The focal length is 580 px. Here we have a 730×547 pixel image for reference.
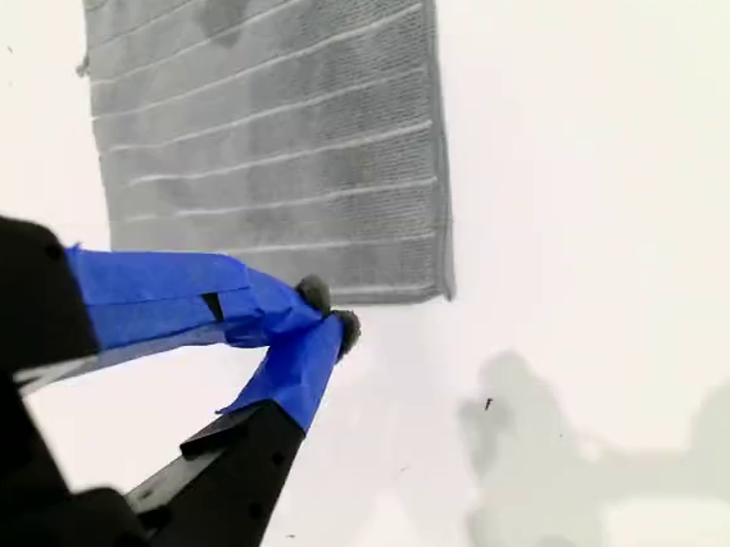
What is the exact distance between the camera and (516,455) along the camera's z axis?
26.0 centimetres

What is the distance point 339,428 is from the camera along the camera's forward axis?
0.34 m

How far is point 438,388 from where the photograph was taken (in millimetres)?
284

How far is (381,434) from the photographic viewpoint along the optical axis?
12.34 inches

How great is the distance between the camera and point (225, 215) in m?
0.38

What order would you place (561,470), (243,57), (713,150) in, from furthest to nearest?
(243,57) > (561,470) > (713,150)

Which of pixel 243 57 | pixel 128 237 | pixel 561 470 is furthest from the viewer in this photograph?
pixel 128 237

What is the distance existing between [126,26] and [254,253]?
22.3 centimetres

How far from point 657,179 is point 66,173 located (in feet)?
1.61

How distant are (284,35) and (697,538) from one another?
31.3cm

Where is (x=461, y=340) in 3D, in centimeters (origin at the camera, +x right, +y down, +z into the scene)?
(4.5, 3.1, 27.2)

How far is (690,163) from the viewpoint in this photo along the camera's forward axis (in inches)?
7.93

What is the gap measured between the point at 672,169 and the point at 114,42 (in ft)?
1.38

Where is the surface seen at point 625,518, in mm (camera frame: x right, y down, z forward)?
(103, 97, 230)

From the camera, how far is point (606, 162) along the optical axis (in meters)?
0.22

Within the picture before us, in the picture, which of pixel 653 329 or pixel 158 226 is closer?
pixel 653 329

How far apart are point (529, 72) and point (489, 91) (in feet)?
0.06

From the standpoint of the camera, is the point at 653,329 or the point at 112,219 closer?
the point at 653,329

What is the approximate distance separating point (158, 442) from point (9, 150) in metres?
0.35

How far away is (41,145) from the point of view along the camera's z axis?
54.7 cm

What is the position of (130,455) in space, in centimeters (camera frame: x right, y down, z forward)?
(-18.9, 14.7, 47.7)

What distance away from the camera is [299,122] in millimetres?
330

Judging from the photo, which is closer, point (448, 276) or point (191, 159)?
point (448, 276)
